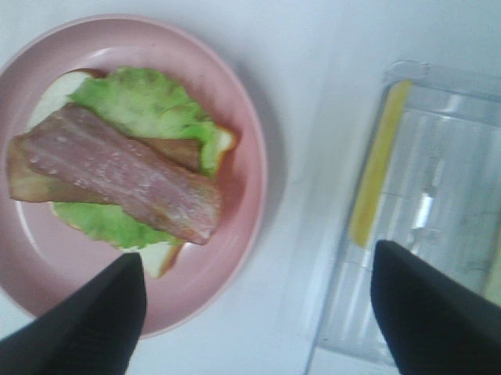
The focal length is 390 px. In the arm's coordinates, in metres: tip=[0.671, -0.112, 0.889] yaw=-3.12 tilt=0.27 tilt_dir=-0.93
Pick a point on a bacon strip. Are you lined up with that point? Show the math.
Bacon strip: pixel (72, 148)
Going straight down, the gripper lands at: (280, 186)
Offset right in the image: about -0.131 m
Offset up in the image: about 0.026 m
Image right, in the arm's axes = (cos(yaw), sin(yaw)) = (cos(-3.12), sin(-3.12)) = (-1.000, -0.022)
Image up, in the arm's axes = (-sin(yaw), cos(yaw)) = (0.022, -1.000)
Move = offset right * image right + offset up * image up = -0.131 * (-1.000, -0.022) + 0.026 * (0.022, -1.000) = (0.132, -0.023) m
Target = tip + move = (0.671, -0.112) + (0.132, -0.023) = (0.803, -0.135) m
Distance to move = sqrt(0.132^2 + (-0.023)^2) = 0.134 m
Lined up (within 0.02 m)? 0.134 >= 0.02, so no
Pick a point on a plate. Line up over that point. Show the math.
Plate: pixel (49, 258)
Going straight down, the gripper lands at: (280, 186)
Offset right in the image: about -0.164 m
Offset up in the image: about -0.056 m
Image right, in the arm's axes = (cos(yaw), sin(yaw)) = (cos(-3.12), sin(-3.12)) = (-1.000, -0.022)
Image up, in the arm's axes = (-sin(yaw), cos(yaw)) = (0.022, -1.000)
Move = offset right * image right + offset up * image up = -0.164 * (-1.000, -0.022) + (-0.056) * (0.022, -1.000) = (0.163, 0.060) m
Target = tip + move = (0.671, -0.112) + (0.163, 0.060) = (0.834, -0.052) m
Distance to move = sqrt(0.163^2 + 0.060^2) = 0.174 m
Lined up to begin with (within 0.02 m)? 0.174 >= 0.02, so no
